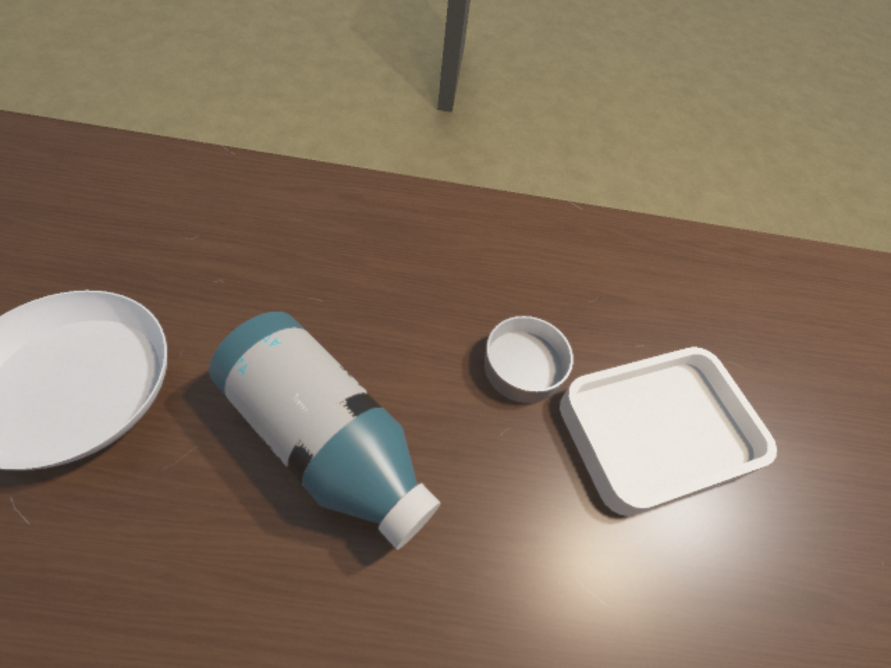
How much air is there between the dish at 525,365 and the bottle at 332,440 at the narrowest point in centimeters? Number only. 7.1
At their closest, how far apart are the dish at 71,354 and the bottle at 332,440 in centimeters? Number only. 2.9
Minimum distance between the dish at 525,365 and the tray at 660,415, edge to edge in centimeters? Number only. 0.4
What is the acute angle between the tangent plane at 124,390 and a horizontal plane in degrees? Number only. 0
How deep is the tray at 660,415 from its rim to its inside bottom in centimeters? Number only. 1.4
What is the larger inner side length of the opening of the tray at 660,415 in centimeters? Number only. 10.2
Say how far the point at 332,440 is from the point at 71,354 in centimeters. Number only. 18.5
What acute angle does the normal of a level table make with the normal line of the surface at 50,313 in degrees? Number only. 62
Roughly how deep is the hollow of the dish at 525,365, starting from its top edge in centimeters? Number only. 1.5
